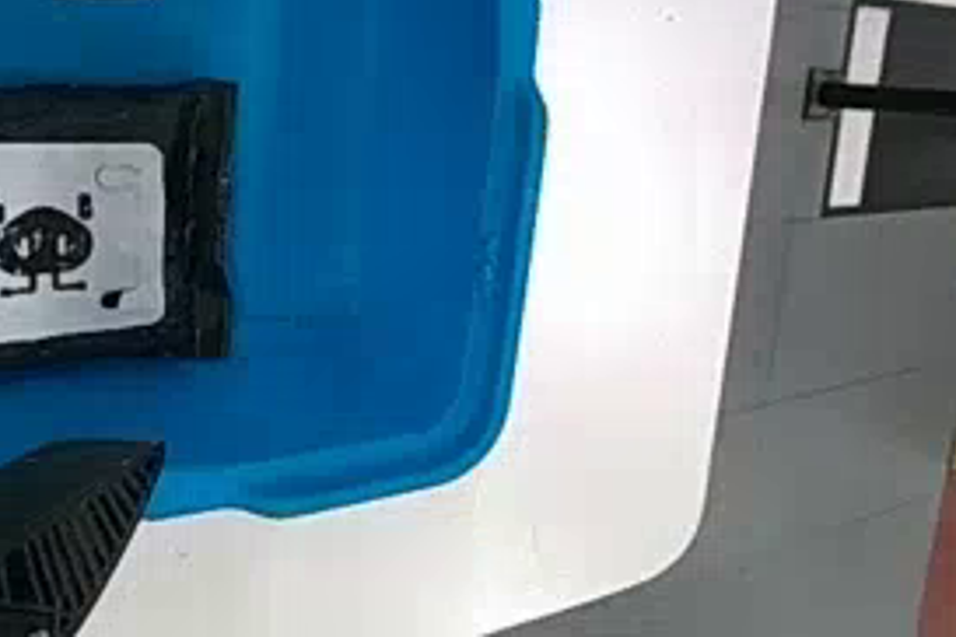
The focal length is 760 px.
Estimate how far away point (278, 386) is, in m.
0.246
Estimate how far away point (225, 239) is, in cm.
24.6
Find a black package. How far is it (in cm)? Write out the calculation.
Position in the image: (15, 211)
Edges: (15, 90), (23, 363)
Size in the image = √((23 - 15)² + (363 - 90)²) = 273 px
True size ≈ 7.6 cm
Depth = focal length · true size / size in the image = 760 · 7.6 / 273 = 21.2 cm
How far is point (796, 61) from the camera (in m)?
1.466
